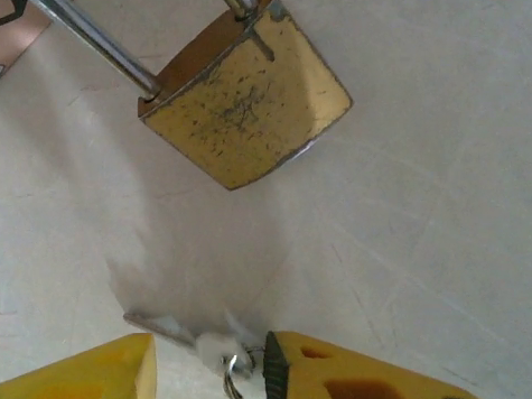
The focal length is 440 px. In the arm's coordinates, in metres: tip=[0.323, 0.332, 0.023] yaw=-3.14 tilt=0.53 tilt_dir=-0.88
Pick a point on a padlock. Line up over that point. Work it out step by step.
Padlock: at (248, 96)
Spot straight below the gripper: (224, 341)
Offset right in the image ≈ 0.012 m
Offset up in the image ≈ 0.051 m
Image right, in the arm's axes = (cos(yaw), sin(yaw)) = (cos(-3.14), sin(-3.14)) = (-1.000, -0.002)
Image up, in the arm's axes = (-sin(yaw), cos(yaw)) = (0.002, -1.000)
Move = offset right × image right + offset up × image up = 0.012 × (-1.000, -0.002) + 0.051 × (0.002, -1.000) = (-0.012, -0.051) m
Goal = tip + move = (0.323, 0.332) + (-0.012, -0.051) = (0.311, 0.281) m
Distance to move = √((-0.012)² + (-0.051)²) = 0.052 m
Lined up before moving (within 0.02 m)? 0.052 ≥ 0.02, so no
